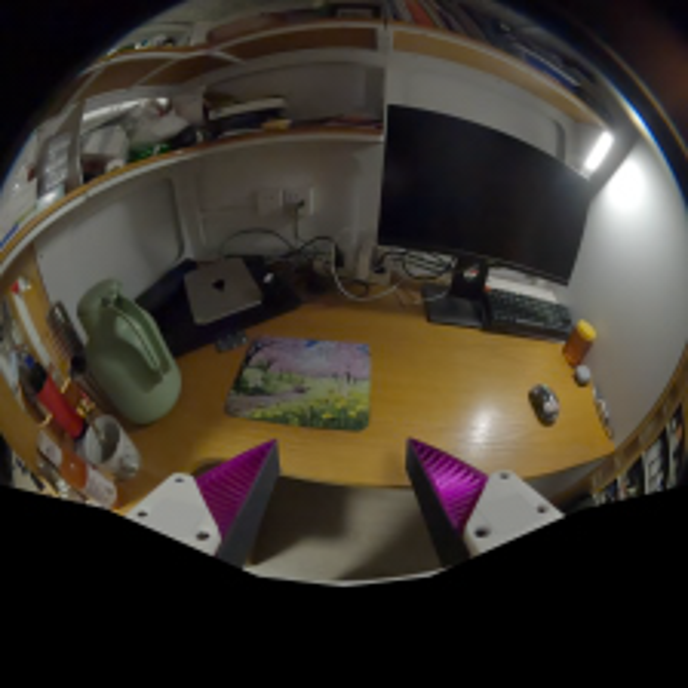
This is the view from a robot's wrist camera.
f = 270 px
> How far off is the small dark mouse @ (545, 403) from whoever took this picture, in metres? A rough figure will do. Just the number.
0.45
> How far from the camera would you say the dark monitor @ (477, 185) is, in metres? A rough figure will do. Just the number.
0.45
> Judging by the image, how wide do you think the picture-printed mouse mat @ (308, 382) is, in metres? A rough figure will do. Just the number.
0.28
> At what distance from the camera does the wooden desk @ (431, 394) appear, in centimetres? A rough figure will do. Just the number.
51
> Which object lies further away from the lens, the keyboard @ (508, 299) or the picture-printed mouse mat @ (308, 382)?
keyboard
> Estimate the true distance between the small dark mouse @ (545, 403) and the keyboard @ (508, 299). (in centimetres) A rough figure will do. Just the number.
34
